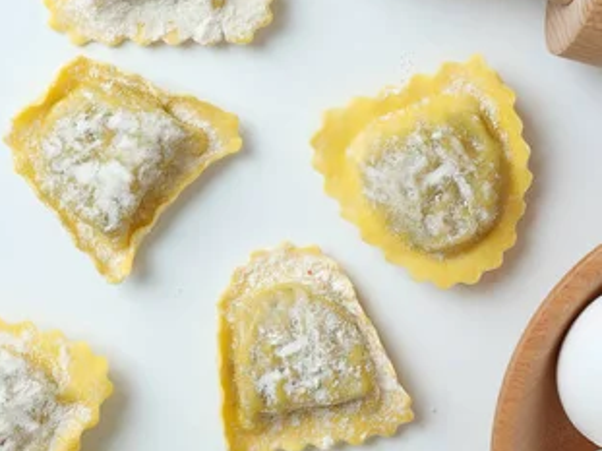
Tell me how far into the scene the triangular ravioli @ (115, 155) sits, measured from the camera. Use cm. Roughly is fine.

Roughly 58cm.

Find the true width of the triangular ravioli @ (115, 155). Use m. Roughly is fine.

Roughly 0.07m.

